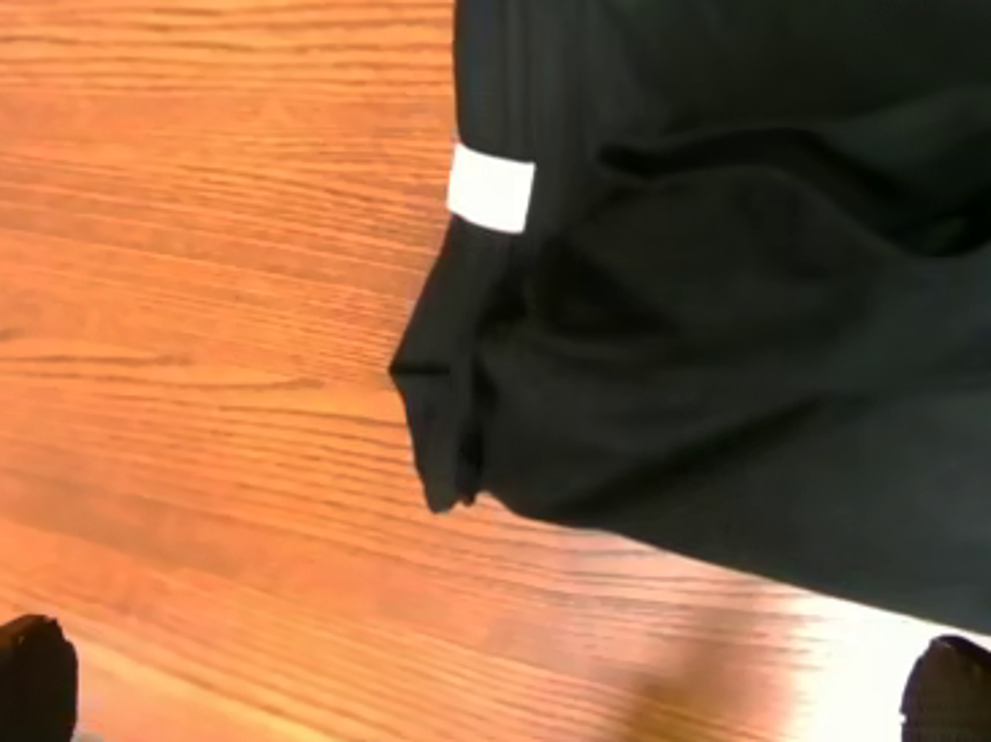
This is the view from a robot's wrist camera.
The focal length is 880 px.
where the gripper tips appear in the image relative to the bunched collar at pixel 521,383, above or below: Below.
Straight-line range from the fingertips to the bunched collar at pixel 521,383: 238 mm.
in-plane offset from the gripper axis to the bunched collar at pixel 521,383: 9 mm right and 83 mm down.
